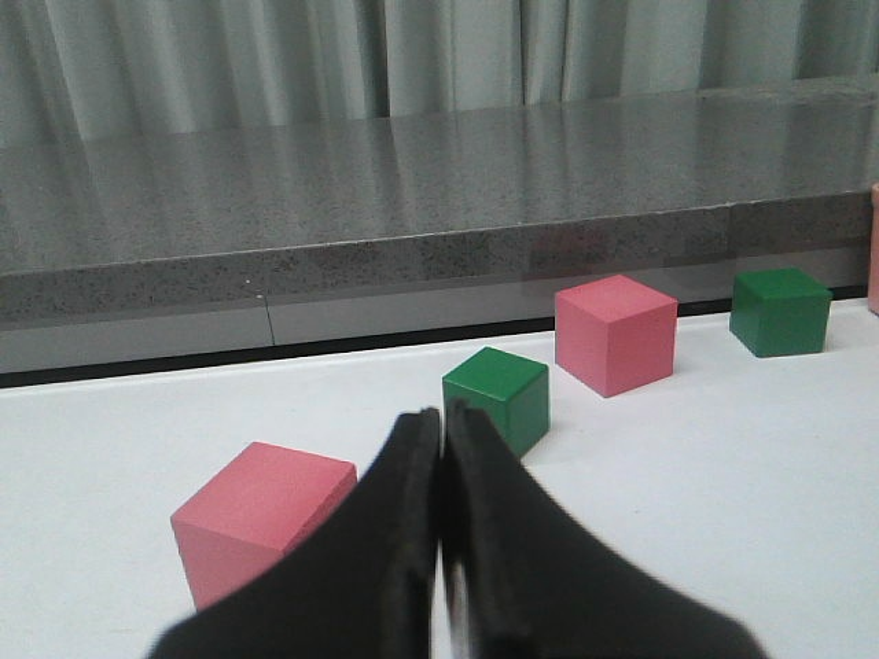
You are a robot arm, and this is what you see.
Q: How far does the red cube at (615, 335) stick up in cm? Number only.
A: 5.8
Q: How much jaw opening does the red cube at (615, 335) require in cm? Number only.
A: 8.2
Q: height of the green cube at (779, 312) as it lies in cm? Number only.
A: 4.9
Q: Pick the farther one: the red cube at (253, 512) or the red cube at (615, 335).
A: red cube at (615, 335)
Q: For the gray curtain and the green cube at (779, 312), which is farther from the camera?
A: gray curtain
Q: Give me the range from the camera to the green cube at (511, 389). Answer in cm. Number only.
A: 39.9
